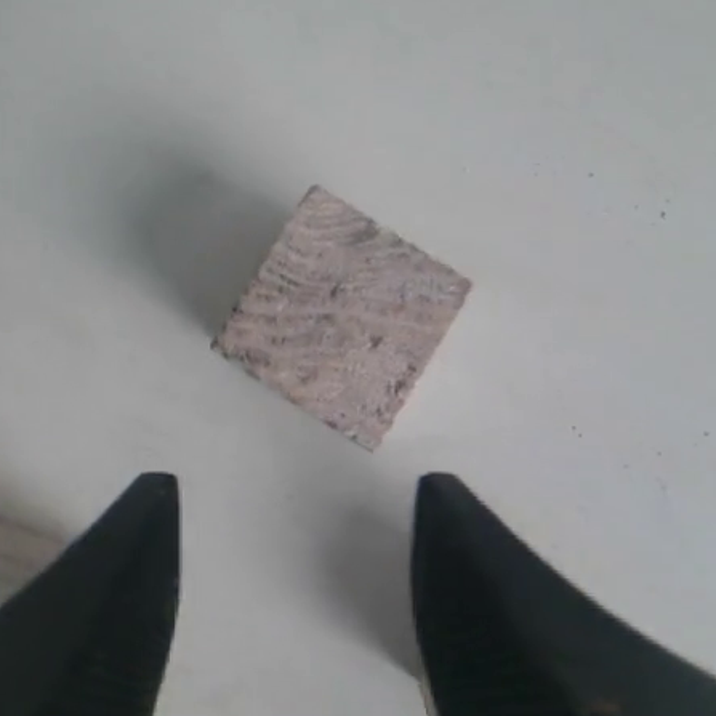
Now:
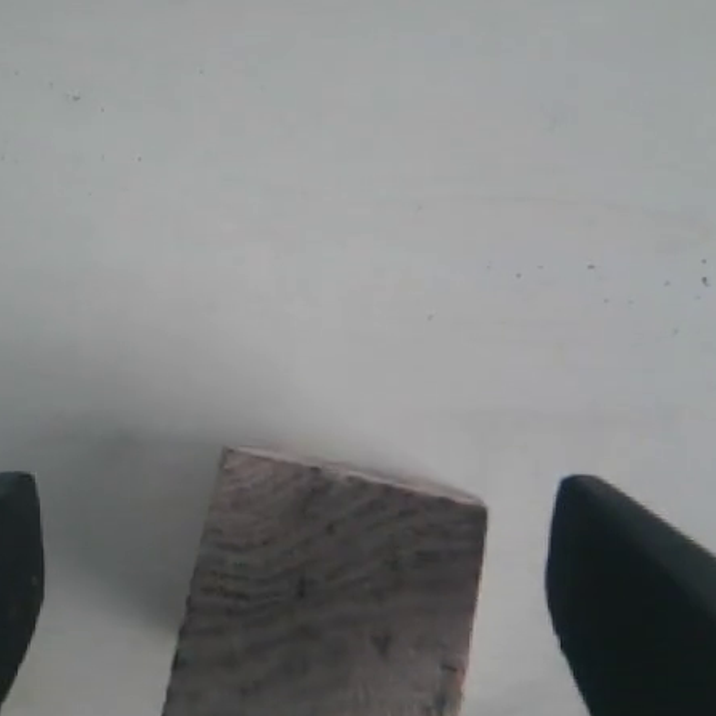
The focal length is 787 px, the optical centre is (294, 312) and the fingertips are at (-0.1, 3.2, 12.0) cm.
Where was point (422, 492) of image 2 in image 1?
[435, 259]
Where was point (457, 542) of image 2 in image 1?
[445, 295]
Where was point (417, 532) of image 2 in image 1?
[422, 282]
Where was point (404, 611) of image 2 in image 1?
[396, 326]
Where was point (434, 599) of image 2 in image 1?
[418, 326]
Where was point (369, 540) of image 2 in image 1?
[390, 276]
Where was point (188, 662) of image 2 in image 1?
[243, 311]
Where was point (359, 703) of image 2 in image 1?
[347, 371]
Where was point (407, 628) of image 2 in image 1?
[394, 337]
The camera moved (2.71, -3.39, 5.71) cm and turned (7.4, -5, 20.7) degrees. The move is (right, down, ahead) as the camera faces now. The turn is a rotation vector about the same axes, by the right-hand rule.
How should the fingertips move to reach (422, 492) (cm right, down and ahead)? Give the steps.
Match in image 1: (435, 259)
Lens distortion: small
Corrected for the turn = (435, 259) rotated by (-7.4, 5, -20.7) degrees = (495, 299)
Disparity in y = 299 - 492 = -193 px
Pixels from centre = 299 - 312 = -13 px
Depth = (focal length * move down - pixels from centre * move ahead) / disparity = (787 * (-3.39) - (-13) * 5.71) / (-193) = (-2667.93 - (-74.23)) / (-193) = -2593.7 / (-193) = 13.4 cm
Right of the camera = (x - centre x) * depth / focal length = (422 - 294) * 13.4 / 787 = 2.2 cm
Down from the camera = (y - centre y) * depth / focal length = (492 - 312) * 13.4 / 787 = 3.1 cm
From the fingertips = (right, down, depth) - fingertips = (2.2, 3.1, 13.4) - (-0.1, 3.2, 12.0) = (2.3, -0.1, 1.4) cm
Between the fingers? maybe
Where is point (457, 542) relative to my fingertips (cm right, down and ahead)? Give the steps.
Match in image 1: (445, 295)
Lens distortion: small
Corrected for the turn = (445, 295) rotated by (-7.4, 5, -20.7) degrees = (519, 329)
Disparity in y = 329 - 542 = -213 px
Pixels from centre = 329 - 312 = 17 px
Depth = (focal length * move down - pixels from centre * move ahead) / disparity = (787 * (-3.39) - 17 * 5.71) / (-213) = (-2667.93 - 97.07) / (-213) = -2765 / (-213) = 13.0 cm
Right of the camera = (x - centre x) * depth / focal length = (457 - 294) * 13.0 / 787 = 2.7 cm
Down from the camera = (y - centre y) * depth / focal length = (542 - 312) * 13.0 / 787 = 3.8 cm
From the fingertips = (right, down, depth) - fingertips = (2.7, 3.8, 13.0) - (-0.1, 3.2, 12.0) = (2.8, 0.6, 1.0) cm
Between the fingers? maybe
